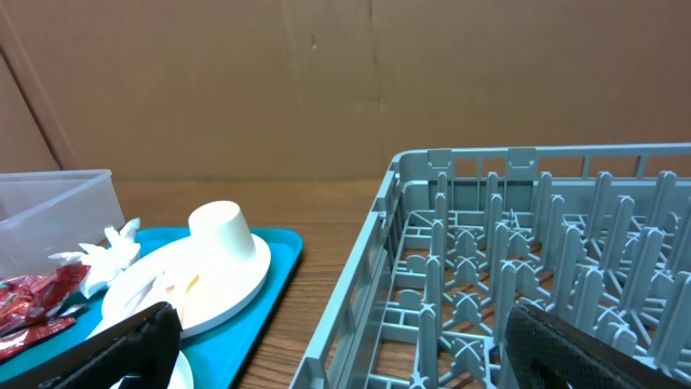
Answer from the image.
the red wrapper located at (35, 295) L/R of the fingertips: Left.
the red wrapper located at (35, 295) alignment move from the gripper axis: Left: 33 cm, down: 19 cm.
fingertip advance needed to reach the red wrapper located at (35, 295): 22 cm.
